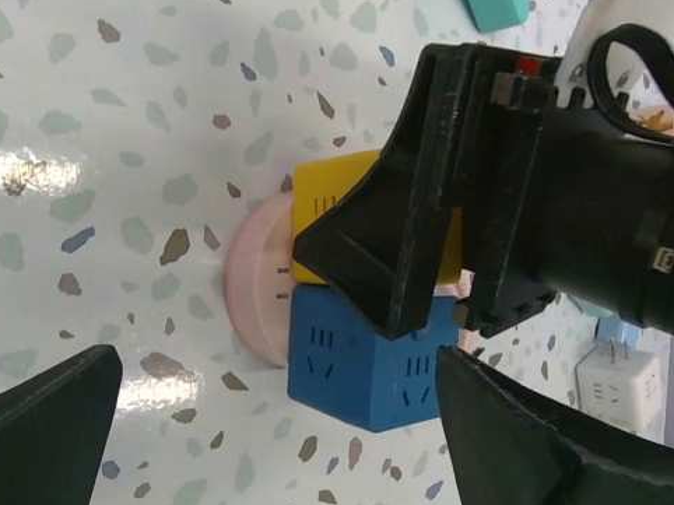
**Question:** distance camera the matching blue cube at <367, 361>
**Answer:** About 23.7 cm from the camera.

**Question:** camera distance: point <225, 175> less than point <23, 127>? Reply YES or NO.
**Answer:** NO

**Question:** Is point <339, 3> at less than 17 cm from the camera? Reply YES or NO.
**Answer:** NO

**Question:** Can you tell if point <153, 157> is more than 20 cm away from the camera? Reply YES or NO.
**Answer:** YES

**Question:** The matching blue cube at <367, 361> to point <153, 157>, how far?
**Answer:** About 13.7 cm apart.

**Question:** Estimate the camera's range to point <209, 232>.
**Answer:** I'd say 27.3 cm.

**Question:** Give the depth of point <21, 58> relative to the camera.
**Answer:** Its depth is about 21.5 cm.

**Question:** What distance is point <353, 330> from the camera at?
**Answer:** That's 24.3 cm.

